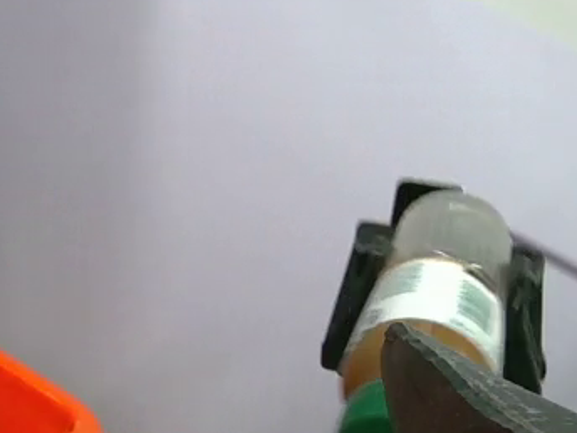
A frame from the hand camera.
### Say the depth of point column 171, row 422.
0.885 m

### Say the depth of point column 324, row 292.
0.878 m

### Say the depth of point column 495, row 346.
0.254 m

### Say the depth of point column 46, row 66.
0.914 m

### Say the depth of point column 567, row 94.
0.889 m

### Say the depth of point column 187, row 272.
0.890 m

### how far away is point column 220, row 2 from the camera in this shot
0.904 m

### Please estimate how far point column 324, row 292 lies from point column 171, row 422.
0.250 m

